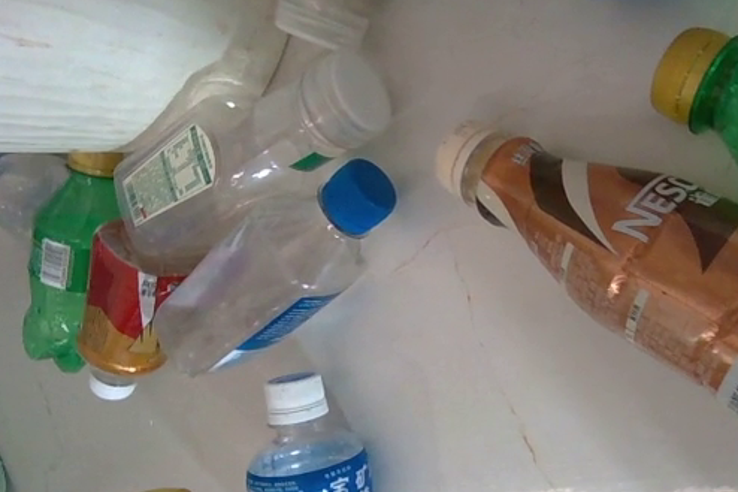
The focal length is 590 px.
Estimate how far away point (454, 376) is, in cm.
29.1
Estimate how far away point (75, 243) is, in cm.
36.7
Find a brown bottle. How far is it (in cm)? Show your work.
Location: (673, 272)
Edges: (608, 327), (687, 181)
Size in the image = √((687 − 608)² + (327 − 181)²) = 166 px
Actual size ≈ 5.3 cm
Distance from the camera = focal length × actual size ÷ size in the image = 590 × 5.3 ÷ 166 = 18.8 cm
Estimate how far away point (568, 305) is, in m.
0.25
